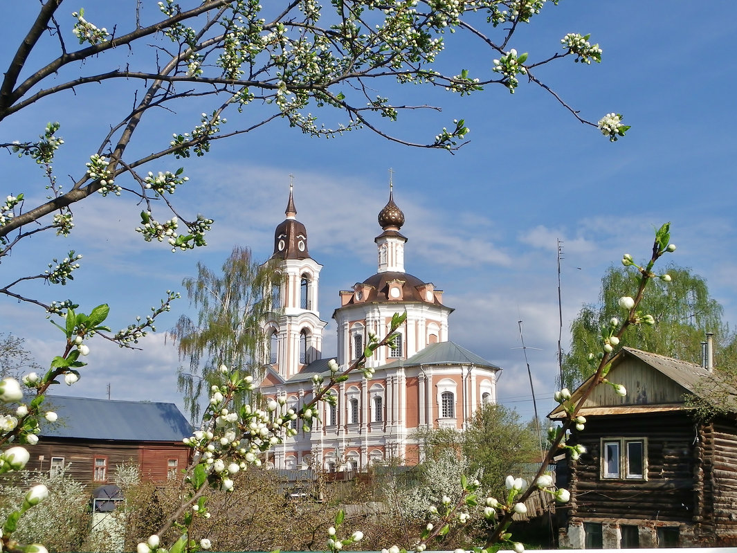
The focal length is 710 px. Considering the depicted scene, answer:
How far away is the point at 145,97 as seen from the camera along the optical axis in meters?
4.23

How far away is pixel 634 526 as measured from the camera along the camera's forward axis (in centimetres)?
1683

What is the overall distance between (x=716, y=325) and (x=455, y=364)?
16.5 meters

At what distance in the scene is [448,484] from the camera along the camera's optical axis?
68.4 ft

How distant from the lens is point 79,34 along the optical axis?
13.1 feet

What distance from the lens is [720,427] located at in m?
16.1

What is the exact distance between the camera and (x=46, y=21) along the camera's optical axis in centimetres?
330

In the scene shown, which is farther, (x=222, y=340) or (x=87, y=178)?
(x=222, y=340)

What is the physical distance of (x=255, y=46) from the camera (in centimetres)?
428

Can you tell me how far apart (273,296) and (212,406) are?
2653cm

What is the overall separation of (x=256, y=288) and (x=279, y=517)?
17540mm

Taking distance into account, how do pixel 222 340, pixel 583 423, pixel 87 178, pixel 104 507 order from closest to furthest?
pixel 583 423, pixel 87 178, pixel 104 507, pixel 222 340

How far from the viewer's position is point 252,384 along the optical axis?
2786 mm

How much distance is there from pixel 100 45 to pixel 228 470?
7.84ft

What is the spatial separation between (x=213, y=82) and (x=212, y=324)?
2374 cm

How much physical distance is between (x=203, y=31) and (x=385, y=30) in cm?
111

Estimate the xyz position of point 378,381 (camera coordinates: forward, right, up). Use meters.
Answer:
(44.59, 0.65, -6.61)

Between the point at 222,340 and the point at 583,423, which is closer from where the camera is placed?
the point at 583,423

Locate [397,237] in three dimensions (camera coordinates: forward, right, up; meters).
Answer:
(48.60, 1.99, 2.70)

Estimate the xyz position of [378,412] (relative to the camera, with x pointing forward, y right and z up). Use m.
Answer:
(44.40, 0.65, -8.53)

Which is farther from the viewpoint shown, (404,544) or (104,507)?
(104,507)

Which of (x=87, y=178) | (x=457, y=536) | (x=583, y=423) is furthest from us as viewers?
(x=457, y=536)

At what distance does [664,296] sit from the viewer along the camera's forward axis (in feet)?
91.6
